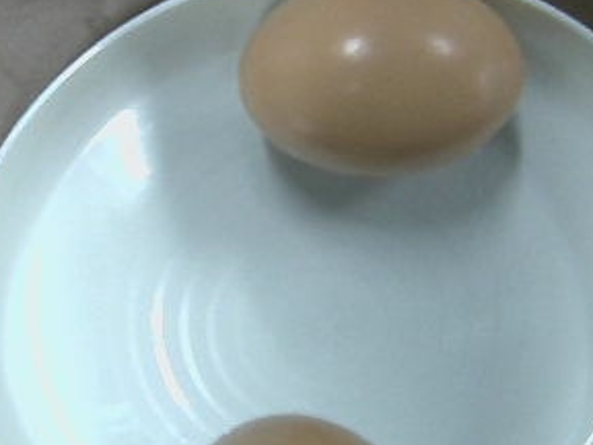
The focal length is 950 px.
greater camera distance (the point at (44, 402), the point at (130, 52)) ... the point at (44, 402)
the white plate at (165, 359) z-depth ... 24.1 centimeters
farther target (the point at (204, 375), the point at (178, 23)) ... the point at (204, 375)
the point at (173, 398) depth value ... 24.5 centimeters
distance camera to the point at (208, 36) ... 21.1 centimeters
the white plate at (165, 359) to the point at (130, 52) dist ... 8.0 centimeters
